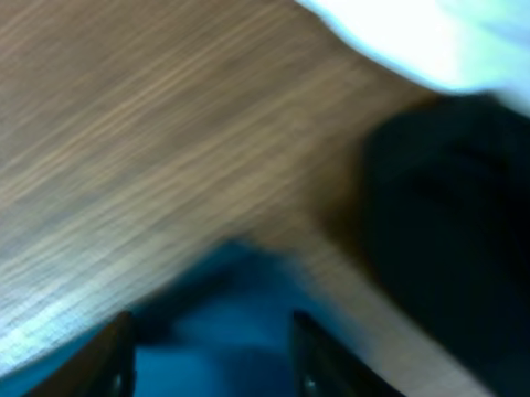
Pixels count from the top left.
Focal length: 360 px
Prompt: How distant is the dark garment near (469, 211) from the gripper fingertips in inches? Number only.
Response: 3

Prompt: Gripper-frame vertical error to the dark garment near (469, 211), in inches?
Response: 1 up

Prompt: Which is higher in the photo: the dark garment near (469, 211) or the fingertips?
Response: the dark garment near (469, 211)

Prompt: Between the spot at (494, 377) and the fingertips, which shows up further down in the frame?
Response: the spot at (494, 377)

